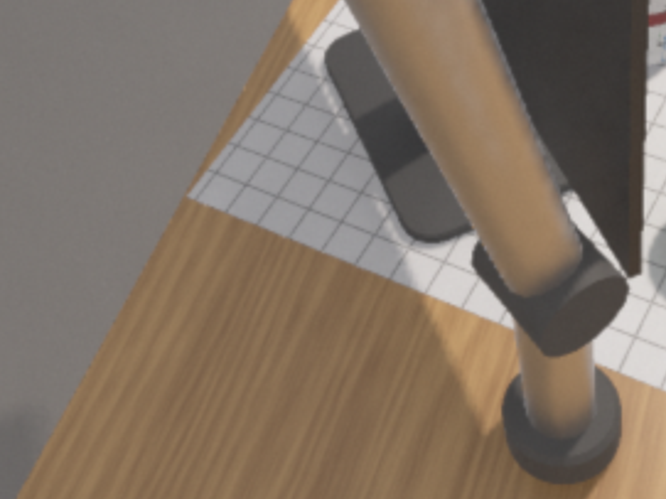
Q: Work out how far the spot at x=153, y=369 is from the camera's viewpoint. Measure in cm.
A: 79.5
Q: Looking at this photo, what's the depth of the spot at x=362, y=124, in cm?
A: 86.5
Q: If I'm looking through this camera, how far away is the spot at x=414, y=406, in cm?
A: 74.0
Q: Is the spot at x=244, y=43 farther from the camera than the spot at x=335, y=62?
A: Yes.
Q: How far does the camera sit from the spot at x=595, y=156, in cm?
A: 56.6
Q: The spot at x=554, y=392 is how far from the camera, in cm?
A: 62.1
